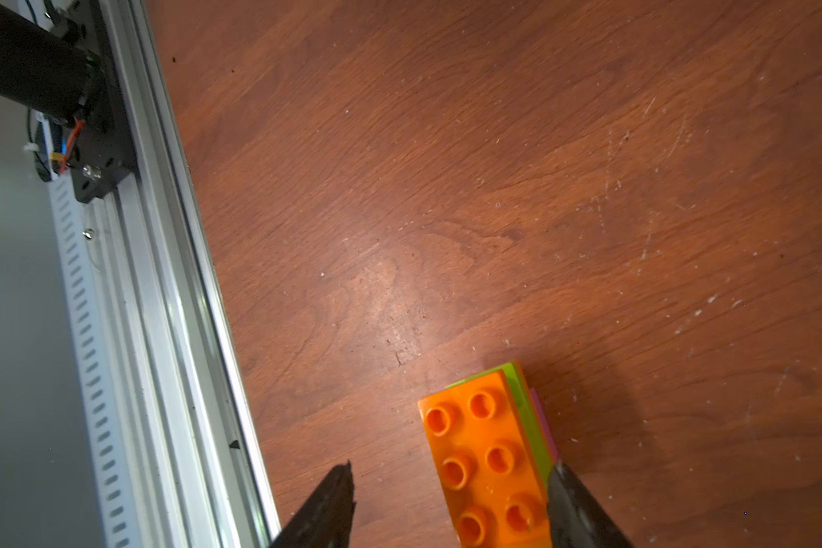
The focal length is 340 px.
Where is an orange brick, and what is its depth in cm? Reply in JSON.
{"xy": [495, 497], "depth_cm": 10.4}
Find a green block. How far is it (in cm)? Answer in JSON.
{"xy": [539, 462], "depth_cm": 10.7}
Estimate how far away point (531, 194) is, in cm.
17.7
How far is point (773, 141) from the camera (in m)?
0.144
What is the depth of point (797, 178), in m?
0.141
